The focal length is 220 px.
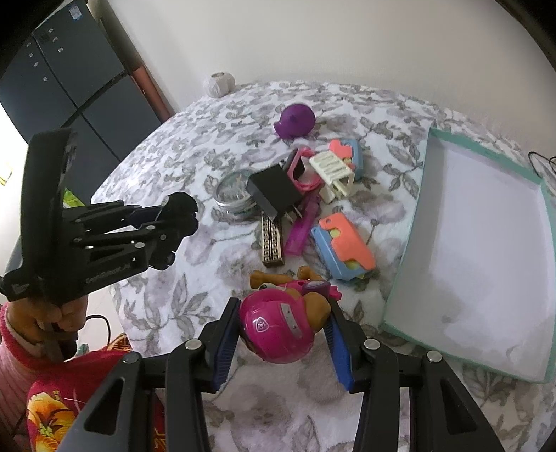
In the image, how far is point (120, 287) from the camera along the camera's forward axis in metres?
0.274

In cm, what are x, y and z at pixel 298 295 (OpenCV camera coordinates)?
(0.9, 3.2, 9.7)

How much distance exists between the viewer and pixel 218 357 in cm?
6.7

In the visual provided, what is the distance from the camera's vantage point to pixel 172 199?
0.547 ft

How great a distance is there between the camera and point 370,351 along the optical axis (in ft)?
0.216

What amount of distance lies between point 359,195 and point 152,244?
0.220 metres

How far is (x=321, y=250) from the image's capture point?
0.203 meters

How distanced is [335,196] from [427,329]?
17.5 cm

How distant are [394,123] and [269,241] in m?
0.303

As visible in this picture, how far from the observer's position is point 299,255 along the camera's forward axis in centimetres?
21.9

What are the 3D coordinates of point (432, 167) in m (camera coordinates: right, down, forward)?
(0.207, -0.085, 0.234)

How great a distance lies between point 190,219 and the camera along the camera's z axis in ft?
0.586

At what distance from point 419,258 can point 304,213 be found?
13.2 centimetres

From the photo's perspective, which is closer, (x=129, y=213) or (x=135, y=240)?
(x=135, y=240)

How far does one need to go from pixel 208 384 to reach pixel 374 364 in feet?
0.190

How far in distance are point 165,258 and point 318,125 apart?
32.7 centimetres

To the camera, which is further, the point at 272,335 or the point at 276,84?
the point at 276,84

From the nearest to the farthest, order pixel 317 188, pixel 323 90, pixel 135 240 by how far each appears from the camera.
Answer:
pixel 135 240, pixel 317 188, pixel 323 90

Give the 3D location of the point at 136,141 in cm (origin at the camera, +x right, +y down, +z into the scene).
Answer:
(-102.4, -64.0, 127.0)

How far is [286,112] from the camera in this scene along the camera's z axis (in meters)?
0.322

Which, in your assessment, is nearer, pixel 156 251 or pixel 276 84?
pixel 156 251

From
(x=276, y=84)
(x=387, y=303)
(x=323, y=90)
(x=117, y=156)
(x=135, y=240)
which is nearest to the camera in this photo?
(x=135, y=240)

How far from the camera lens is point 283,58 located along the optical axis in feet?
1.782
